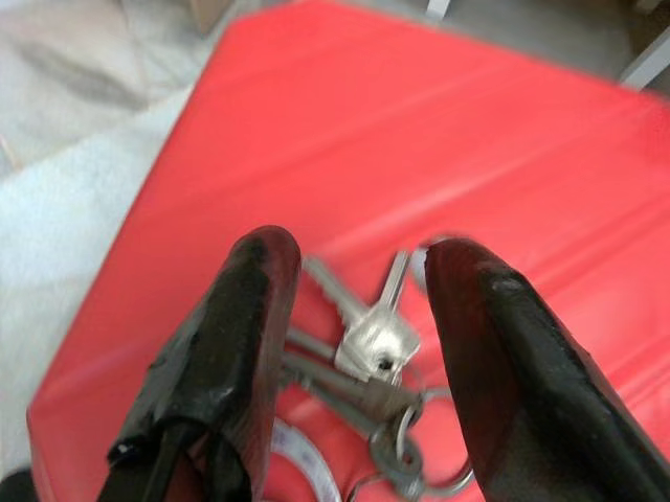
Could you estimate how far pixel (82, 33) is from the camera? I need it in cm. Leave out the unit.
77.0

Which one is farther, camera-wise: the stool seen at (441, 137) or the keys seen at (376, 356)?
stool

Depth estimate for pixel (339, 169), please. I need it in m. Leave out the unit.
0.180

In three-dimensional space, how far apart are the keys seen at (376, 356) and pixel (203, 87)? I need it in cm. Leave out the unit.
14.3

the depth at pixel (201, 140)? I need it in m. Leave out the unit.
0.182

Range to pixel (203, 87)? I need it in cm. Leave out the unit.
19.5

